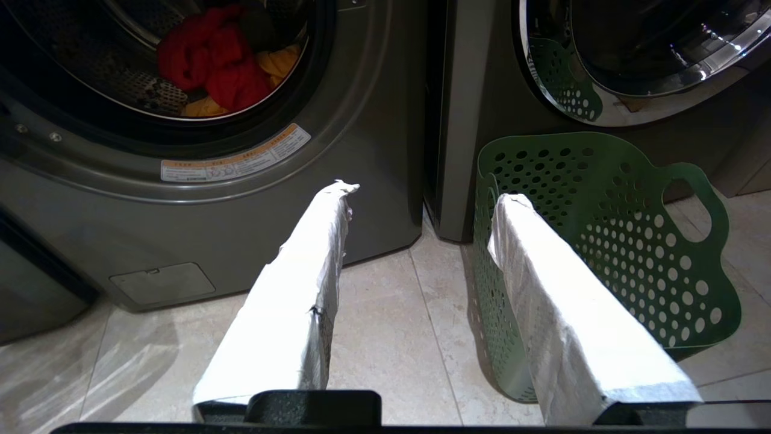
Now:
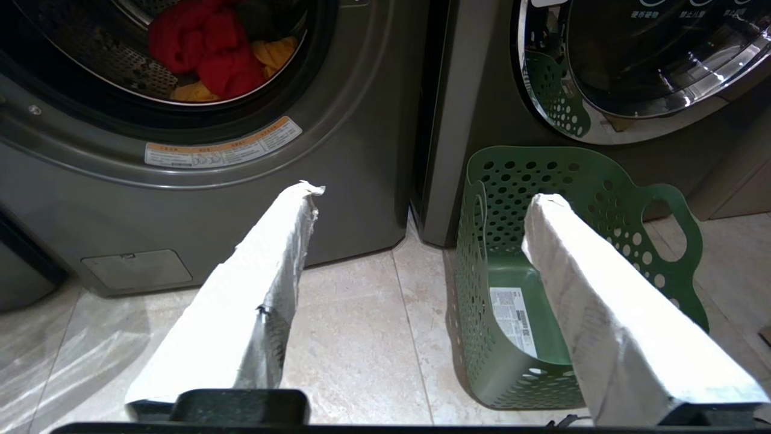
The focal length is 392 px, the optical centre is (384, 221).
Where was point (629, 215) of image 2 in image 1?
[649, 197]
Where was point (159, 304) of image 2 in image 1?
[185, 316]
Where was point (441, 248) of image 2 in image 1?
[459, 244]
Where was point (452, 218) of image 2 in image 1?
[467, 212]
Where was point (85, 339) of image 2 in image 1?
[118, 353]
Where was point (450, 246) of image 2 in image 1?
[467, 241]
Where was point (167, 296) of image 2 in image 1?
[192, 308]
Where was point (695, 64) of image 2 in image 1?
[709, 35]
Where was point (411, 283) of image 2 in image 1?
[430, 280]
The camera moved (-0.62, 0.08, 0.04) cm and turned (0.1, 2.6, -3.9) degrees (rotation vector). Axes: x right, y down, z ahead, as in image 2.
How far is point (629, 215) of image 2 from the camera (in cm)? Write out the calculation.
In image 1: (649, 197)
Lens distortion: small
Without the rotation = (649, 197) rotated by (-0.1, -2.6, 3.9) degrees = (625, 215)
Disparity in x = 625 - 629 = -4 px, too small to triangulate
Depth ≈ 61.6 cm
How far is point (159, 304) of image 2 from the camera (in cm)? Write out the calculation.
In image 1: (185, 316)
Lens distortion: small
Without the rotation = (185, 316) rotated by (-0.1, -2.6, 3.9) degrees = (156, 304)
Disparity in x = 156 - 159 = -3 px, too small to triangulate
Depth ≈ 80.2 cm
